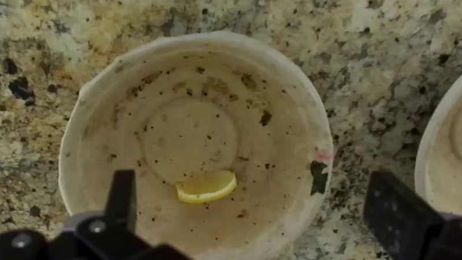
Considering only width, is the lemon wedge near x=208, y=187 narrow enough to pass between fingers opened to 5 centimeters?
Yes
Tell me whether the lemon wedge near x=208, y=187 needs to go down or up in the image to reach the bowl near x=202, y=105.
up
